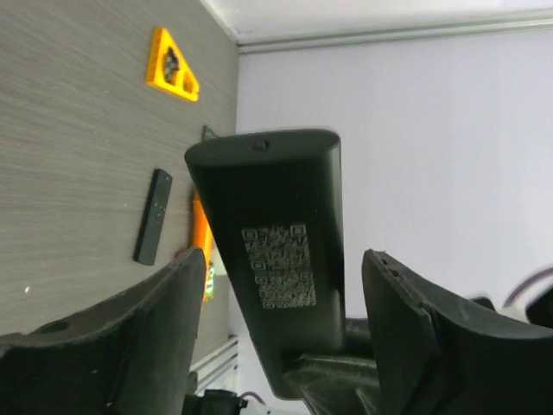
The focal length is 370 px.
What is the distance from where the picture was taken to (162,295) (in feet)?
0.317

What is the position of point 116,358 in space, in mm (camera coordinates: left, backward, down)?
(30, -71, 28)

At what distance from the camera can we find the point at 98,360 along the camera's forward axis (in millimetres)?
65

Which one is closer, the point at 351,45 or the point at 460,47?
the point at 460,47

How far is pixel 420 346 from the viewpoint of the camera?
83 mm

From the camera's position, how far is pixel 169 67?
601mm

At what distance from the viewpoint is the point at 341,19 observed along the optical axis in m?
0.833

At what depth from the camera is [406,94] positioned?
84.3 cm

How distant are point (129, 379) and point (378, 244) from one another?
0.806 metres

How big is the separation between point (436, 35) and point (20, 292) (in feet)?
2.951

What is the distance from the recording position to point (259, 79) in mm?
950

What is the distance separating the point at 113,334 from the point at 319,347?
0.103 meters

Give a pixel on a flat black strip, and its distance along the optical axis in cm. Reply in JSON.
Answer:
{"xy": [153, 216], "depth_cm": 58.6}

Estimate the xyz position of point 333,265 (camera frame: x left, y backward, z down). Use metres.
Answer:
(-0.019, -0.123, 0.019)

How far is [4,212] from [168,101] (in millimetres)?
334

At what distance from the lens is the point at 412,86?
84.0 centimetres

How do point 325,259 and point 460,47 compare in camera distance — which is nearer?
point 325,259
